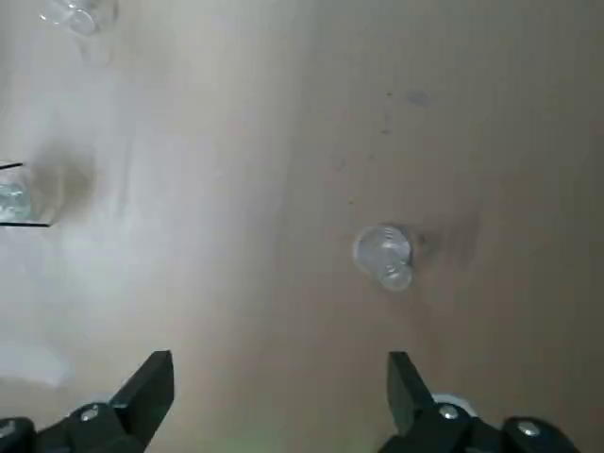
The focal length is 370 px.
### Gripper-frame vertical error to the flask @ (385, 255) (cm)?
The up/down move of the end effector in its own frame that lines it up with the flask @ (385, 255) is 3.6 centimetres down.

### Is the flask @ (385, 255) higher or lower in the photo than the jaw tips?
The flask @ (385, 255) is higher in the photo.

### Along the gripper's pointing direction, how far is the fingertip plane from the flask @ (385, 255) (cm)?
In the gripper's forward direction, the gap from the tips to the flask @ (385, 255) measures 41.6 centimetres.

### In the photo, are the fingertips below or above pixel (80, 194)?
In the photo, the fingertips are below pixel (80, 194).

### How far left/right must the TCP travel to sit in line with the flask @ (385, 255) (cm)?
The left-right offset of the flask @ (385, 255) with respect to the end effector is 13.6 centimetres right.

